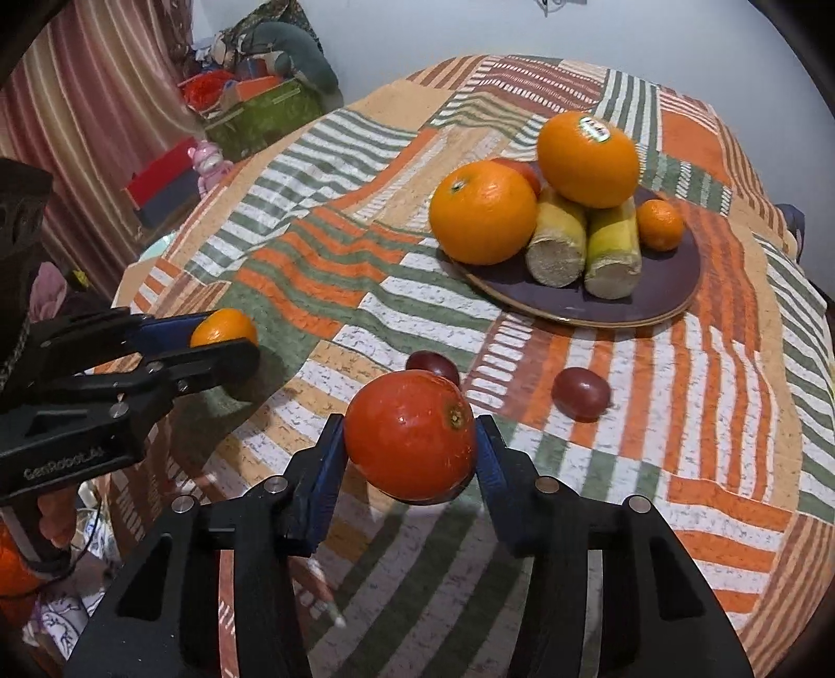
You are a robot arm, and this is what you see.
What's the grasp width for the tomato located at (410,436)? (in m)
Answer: 0.044 meters
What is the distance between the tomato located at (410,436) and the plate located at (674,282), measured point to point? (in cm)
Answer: 18.5 centimeters
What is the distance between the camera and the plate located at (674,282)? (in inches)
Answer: 5.8 inches
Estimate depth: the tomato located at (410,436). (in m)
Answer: 0.093 meters
